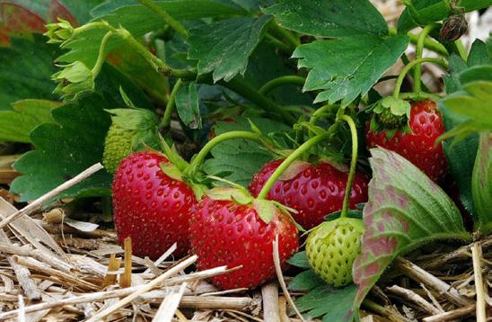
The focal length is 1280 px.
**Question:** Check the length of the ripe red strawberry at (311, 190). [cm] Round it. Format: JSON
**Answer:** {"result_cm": 4}

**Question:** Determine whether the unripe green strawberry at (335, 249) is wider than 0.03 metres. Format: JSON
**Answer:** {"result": false}

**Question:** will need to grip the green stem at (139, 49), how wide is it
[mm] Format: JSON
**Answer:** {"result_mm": 3}

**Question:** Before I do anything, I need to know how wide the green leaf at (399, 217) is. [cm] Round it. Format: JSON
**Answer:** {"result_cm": 5}

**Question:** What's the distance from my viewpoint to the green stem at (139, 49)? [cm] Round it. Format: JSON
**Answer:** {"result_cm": 45}

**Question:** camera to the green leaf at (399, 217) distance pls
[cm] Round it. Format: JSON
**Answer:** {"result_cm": 39}

